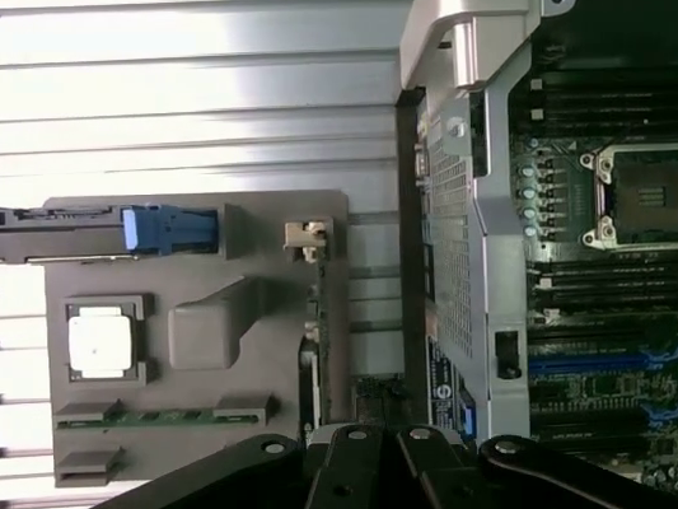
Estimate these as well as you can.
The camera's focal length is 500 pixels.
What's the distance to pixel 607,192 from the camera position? 344 mm
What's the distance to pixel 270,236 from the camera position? 365 mm
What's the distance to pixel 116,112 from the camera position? 368 mm
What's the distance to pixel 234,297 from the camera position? 262 mm
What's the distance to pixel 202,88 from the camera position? 365 mm
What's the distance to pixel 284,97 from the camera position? 364 mm
